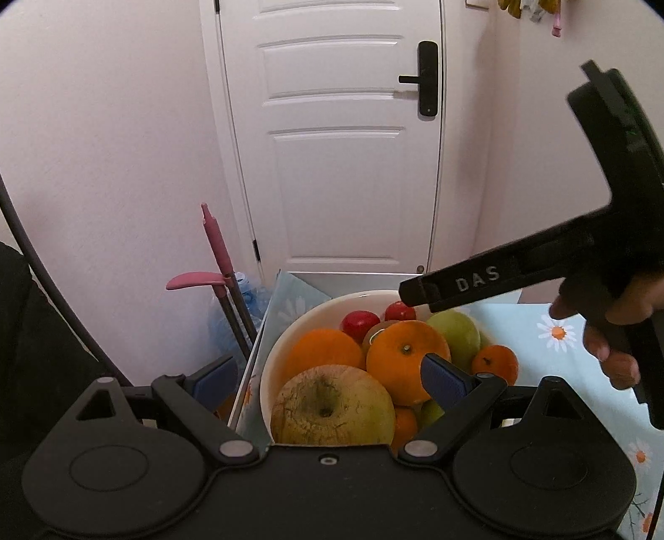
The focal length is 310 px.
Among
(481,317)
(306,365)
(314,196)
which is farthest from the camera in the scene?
(314,196)

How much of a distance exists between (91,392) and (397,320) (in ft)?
0.794

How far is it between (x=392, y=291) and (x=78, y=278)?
59.5 centimetres

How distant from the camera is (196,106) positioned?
88.7 cm

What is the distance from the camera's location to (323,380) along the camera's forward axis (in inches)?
6.64

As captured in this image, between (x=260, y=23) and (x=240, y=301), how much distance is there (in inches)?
37.94

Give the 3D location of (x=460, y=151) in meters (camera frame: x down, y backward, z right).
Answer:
(-0.439, -1.026, 0.468)

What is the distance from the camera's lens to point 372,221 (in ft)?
4.096

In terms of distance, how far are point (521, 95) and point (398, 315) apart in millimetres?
846

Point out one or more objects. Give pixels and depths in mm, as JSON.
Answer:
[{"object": "green apple", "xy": [456, 334], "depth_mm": 229}, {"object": "russet apple", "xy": [333, 409], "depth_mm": 156}]

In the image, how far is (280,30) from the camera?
833 millimetres

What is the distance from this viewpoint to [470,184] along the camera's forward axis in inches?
43.17

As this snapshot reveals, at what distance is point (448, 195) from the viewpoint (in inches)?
44.79

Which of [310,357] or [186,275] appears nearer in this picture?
[310,357]

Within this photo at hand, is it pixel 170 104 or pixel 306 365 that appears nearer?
pixel 306 365

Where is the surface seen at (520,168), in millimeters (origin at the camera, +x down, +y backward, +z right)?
(-309, -780, 561)

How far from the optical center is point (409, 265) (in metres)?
1.359

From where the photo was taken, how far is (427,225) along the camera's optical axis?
1.228 metres
